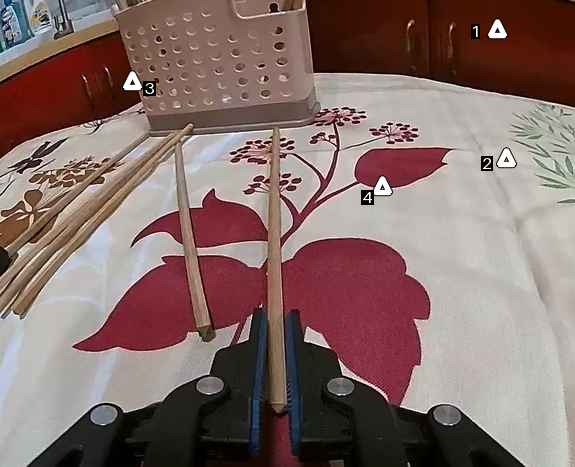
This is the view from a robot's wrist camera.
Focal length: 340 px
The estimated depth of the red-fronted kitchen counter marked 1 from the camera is 42 centimetres.
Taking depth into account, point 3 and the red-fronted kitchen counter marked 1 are 89 centimetres apart.
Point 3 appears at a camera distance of 82 centimetres.
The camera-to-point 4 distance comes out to 21 centimetres.
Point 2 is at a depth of 22 centimetres.
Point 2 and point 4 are 11 centimetres apart.
